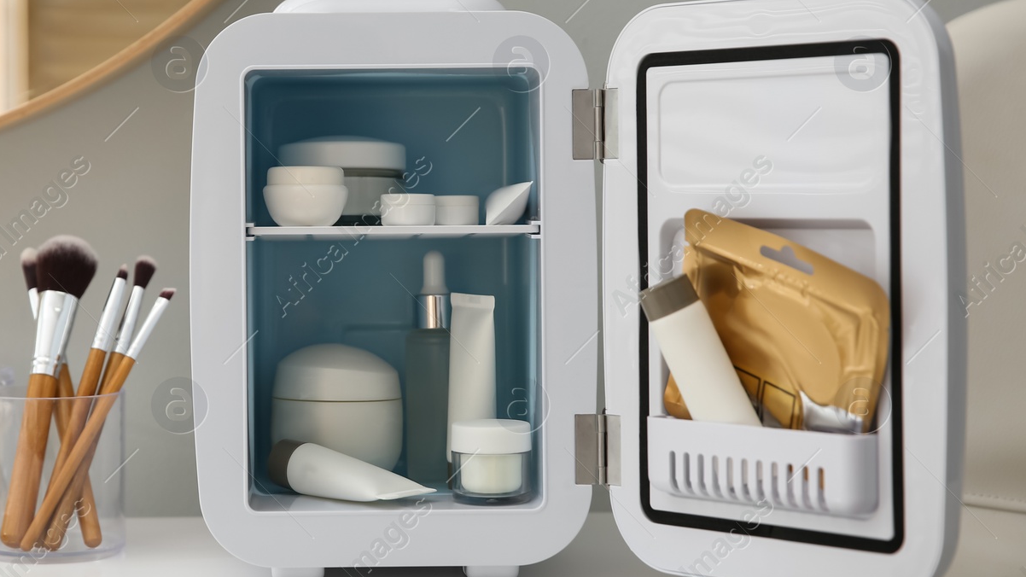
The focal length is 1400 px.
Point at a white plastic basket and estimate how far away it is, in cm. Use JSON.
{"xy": [764, 465], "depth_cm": 62.4}
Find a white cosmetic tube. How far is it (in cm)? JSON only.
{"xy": [336, 475], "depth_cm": 70.7}
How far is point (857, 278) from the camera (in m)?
0.620
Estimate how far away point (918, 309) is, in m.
0.612
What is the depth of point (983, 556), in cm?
75.0
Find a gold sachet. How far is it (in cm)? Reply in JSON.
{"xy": [787, 322], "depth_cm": 62.8}
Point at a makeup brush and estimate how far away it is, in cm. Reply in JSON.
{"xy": [47, 362], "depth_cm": 73.2}
